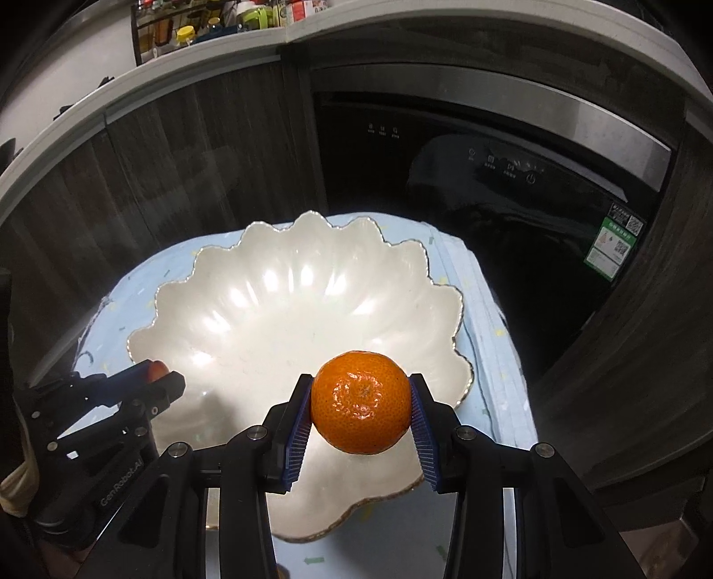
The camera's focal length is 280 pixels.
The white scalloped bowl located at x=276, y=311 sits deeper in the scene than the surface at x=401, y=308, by 4.5 centimetres.
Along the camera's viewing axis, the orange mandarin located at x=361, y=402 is 9.1 centimetres out.
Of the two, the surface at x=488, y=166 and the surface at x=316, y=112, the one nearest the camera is the surface at x=488, y=166.
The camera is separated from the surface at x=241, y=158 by 46.5 centimetres.
